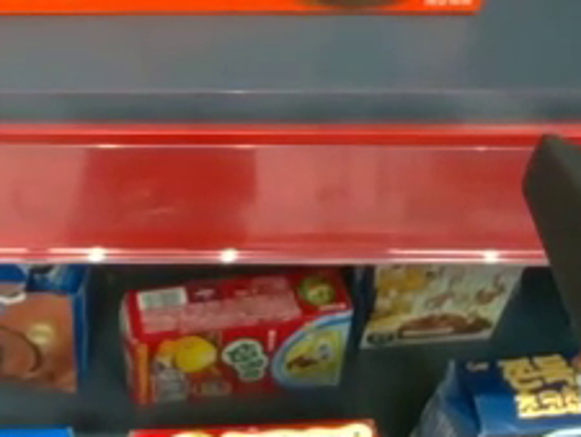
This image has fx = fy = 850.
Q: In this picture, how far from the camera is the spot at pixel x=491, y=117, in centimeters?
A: Roughly 24.6 centimeters
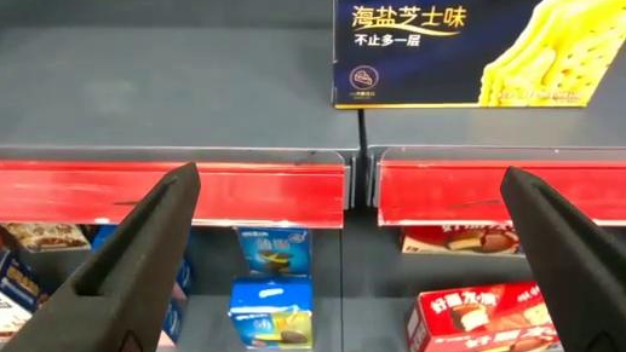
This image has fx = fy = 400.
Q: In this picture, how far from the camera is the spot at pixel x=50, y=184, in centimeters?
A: Roughly 23.9 centimeters
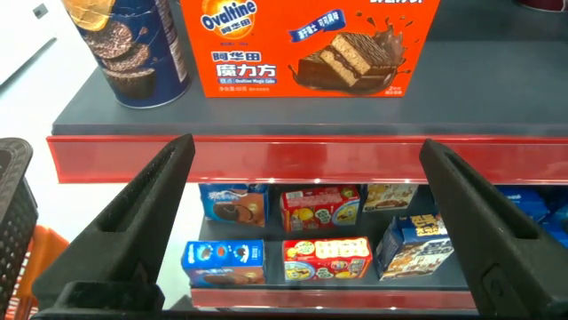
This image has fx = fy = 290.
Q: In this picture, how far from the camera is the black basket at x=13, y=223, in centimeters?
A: Roughly 25.8 centimeters
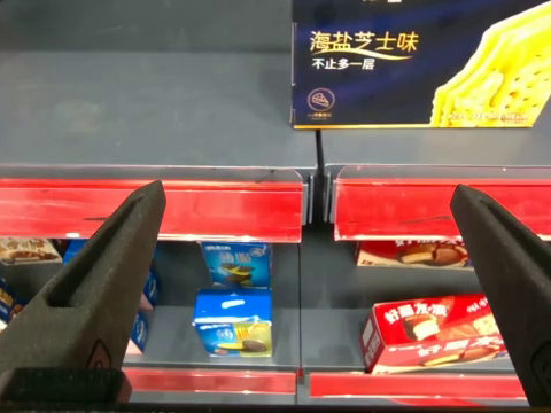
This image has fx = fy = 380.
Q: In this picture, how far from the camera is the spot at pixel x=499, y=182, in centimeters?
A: Roughly 21.9 centimeters
